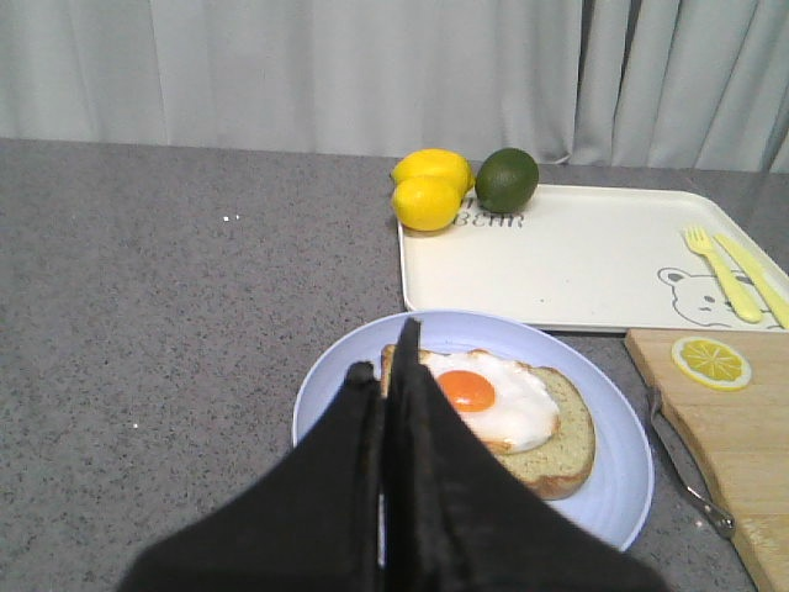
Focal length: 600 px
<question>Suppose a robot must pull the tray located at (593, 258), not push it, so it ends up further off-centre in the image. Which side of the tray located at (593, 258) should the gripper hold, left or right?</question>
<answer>right</answer>
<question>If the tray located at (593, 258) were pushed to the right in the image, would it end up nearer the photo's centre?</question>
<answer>no</answer>
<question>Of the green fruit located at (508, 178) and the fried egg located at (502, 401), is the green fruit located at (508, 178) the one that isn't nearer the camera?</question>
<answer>yes</answer>
